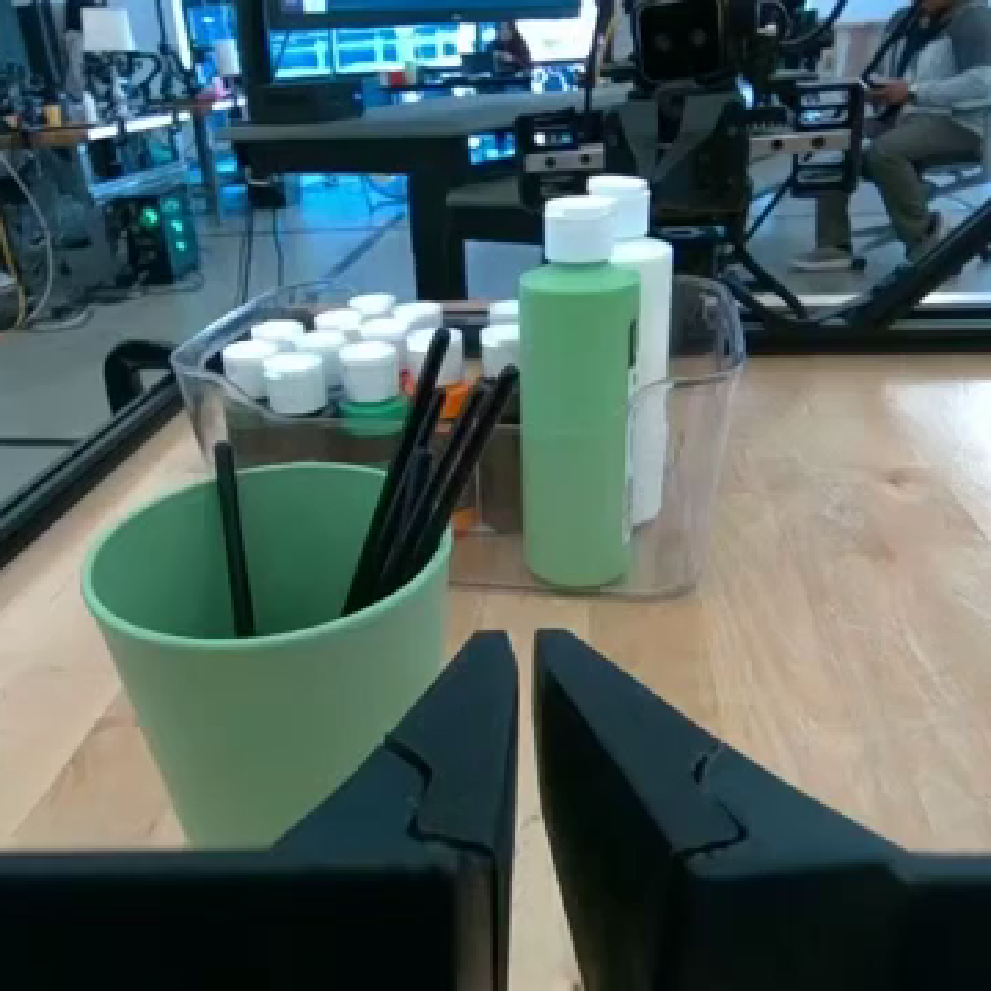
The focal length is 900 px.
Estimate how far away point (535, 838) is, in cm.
28.2
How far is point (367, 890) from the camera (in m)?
0.035
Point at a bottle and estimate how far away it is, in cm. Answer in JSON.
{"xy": [579, 290], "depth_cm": 34.4}
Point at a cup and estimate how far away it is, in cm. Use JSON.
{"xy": [268, 711], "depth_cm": 18.7}
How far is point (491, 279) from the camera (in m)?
1.174
